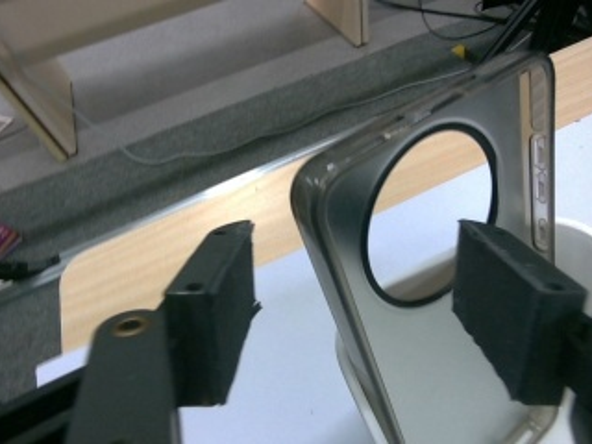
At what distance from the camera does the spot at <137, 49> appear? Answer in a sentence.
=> The distance between the lens and the spot at <137, 49> is 192.7 cm.
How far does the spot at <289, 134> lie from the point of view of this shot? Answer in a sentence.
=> The depth of the spot at <289, 134> is 138.4 cm.
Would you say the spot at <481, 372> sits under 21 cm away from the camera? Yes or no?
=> Yes.
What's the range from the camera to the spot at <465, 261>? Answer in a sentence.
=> The spot at <465, 261> lies at roughly 9.2 cm from the camera.
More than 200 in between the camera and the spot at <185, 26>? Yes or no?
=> No.
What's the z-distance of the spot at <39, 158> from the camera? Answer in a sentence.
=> From the lens, the spot at <39, 158> is about 153.7 cm away.
